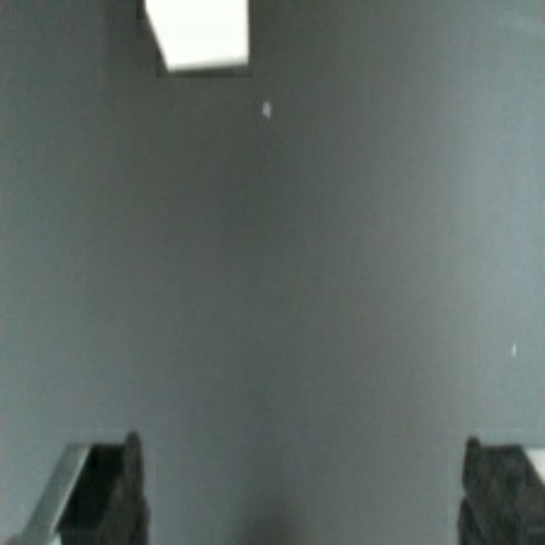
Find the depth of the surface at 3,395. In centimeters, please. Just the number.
14.1
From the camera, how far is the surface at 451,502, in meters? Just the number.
0.148
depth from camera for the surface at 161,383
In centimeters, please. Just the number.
14.4
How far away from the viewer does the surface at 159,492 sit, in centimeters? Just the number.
14.2
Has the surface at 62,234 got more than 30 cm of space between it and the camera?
nope
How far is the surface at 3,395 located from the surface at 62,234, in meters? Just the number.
0.039
